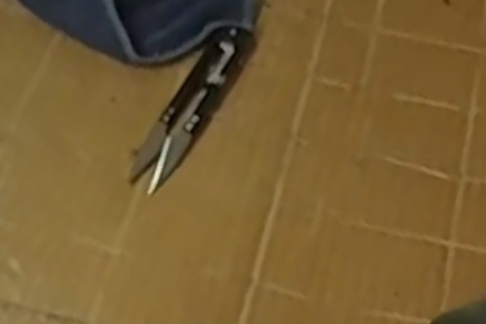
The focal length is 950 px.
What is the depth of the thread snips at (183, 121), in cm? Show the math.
Opposite edges: (251, 33), (147, 193)
Physical size ≈ 10.4 cm
Apparent size = √((251 - 147)² + (193 - 33)²) = 191 px
Distance = focal length × physical size / apparent size = 950 × 10.4 / 191 = 51.7 cm
